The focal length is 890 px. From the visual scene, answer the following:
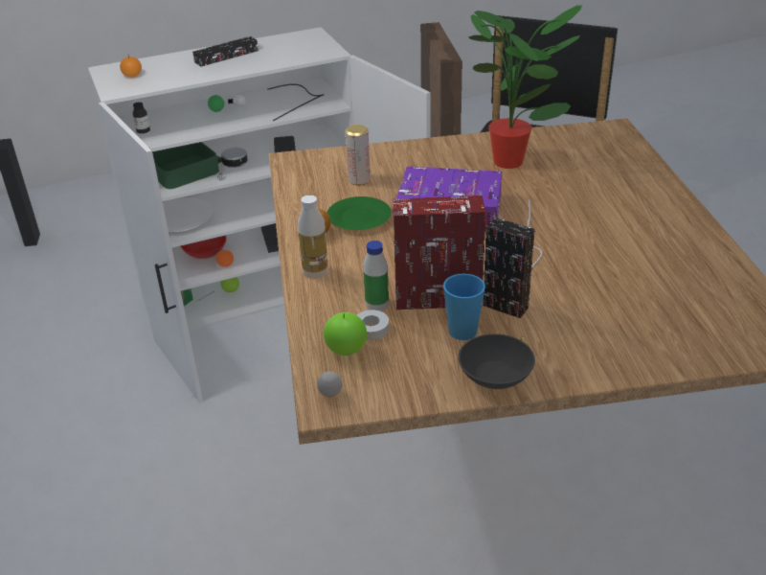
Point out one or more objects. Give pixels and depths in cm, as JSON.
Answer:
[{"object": "box", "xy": [507, 266], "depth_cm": 161.5}]

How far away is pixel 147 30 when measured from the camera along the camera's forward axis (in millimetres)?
3782

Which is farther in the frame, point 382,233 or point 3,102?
point 3,102

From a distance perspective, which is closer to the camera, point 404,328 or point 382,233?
point 404,328

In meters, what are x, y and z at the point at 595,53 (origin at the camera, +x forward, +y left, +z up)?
(3.030, -0.722, 0.797)

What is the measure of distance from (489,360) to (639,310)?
1.069 feet

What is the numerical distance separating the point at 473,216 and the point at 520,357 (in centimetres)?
26.3

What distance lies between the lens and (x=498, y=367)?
5.082 ft

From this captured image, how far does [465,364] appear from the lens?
5.032ft

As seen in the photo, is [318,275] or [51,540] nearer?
[318,275]

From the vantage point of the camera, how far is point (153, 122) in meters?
2.830

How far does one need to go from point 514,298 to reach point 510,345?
0.120 metres

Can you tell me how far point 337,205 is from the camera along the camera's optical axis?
199.5 centimetres

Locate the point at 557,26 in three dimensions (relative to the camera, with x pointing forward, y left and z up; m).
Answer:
(1.923, -0.377, 0.563)

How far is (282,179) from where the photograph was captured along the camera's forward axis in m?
2.125

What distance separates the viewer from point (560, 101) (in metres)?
3.175

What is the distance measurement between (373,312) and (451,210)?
0.244 metres

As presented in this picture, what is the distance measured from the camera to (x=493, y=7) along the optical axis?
14.328ft
